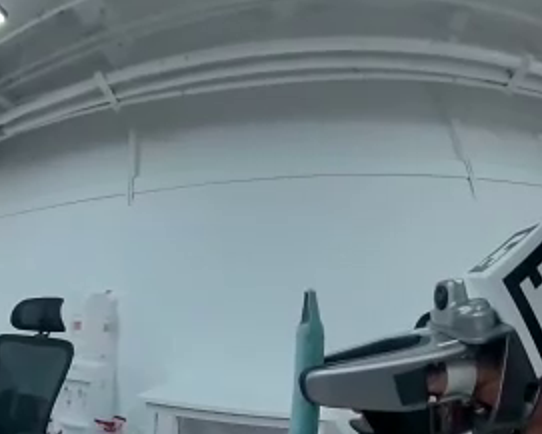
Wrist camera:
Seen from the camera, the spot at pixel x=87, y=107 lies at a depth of 198.3 centimeters.
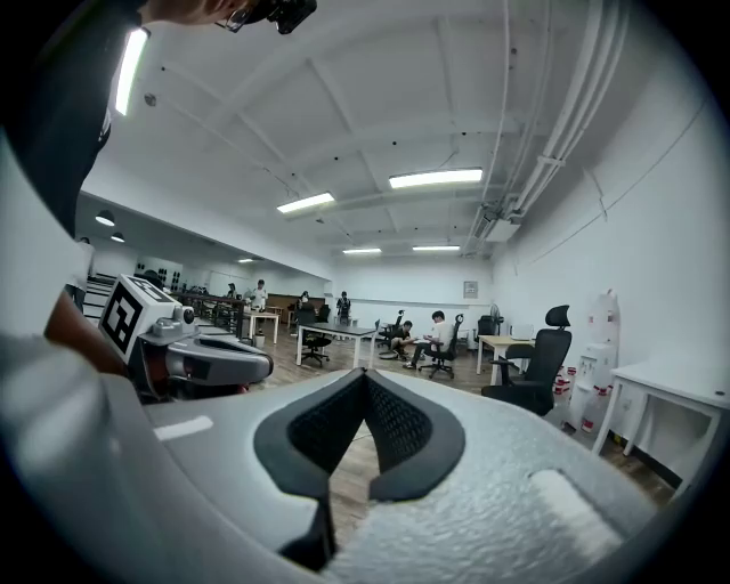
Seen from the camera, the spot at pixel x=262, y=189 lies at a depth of 316.0 centimeters.
